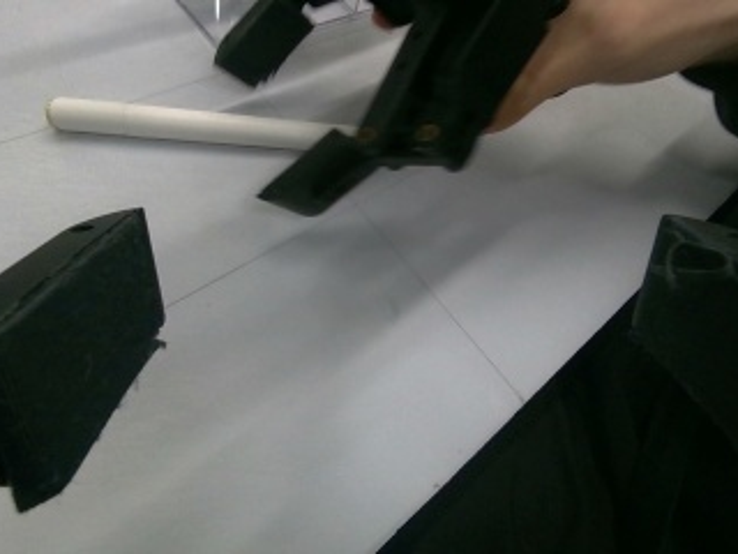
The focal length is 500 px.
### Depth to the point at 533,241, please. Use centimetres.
Around 23.9 cm.

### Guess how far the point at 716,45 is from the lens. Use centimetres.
Around 20.2 cm.

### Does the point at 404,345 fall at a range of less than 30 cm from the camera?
Yes.

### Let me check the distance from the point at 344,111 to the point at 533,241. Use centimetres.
Around 11.1 cm.

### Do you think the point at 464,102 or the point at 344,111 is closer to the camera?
The point at 464,102.

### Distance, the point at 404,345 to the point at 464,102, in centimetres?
Around 9.1 cm.

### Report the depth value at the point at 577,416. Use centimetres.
Around 20.0 cm.

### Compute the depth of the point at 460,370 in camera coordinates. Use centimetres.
Around 19.6 cm.

